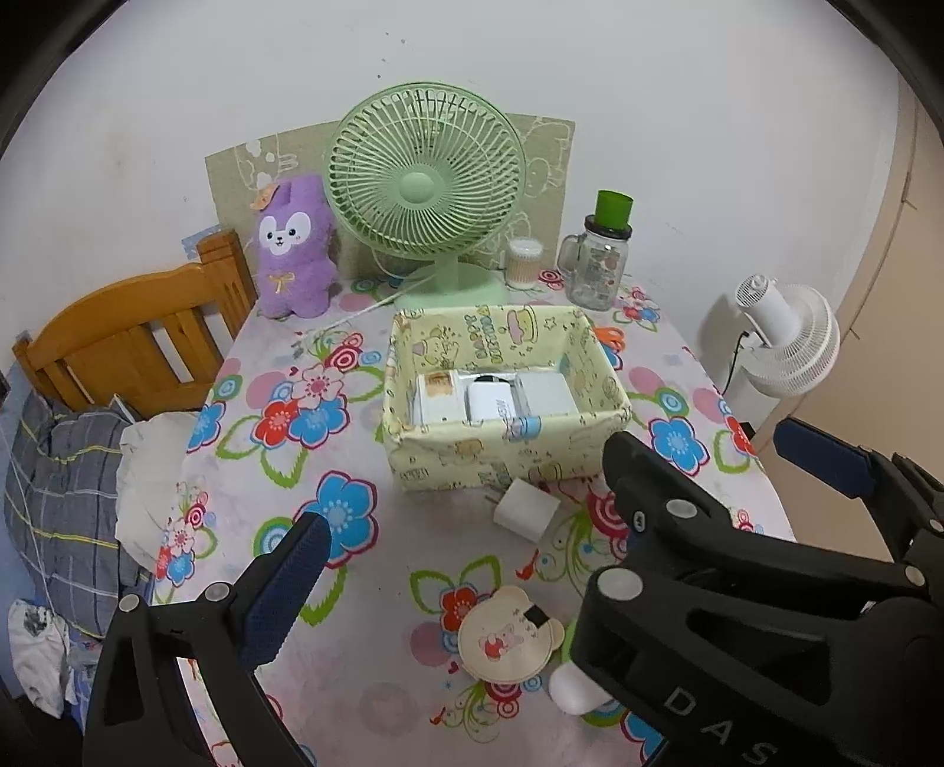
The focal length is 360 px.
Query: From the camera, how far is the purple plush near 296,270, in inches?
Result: 17.8 in, roughly.
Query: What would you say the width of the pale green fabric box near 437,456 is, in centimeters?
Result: I'd estimate 19.7 cm.
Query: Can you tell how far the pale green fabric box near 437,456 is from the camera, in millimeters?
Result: Roughly 283 mm.
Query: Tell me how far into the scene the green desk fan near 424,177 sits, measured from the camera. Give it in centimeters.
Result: Maybe 29.4 cm.
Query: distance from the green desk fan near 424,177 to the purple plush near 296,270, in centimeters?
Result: Around 26.6 cm, point to point.
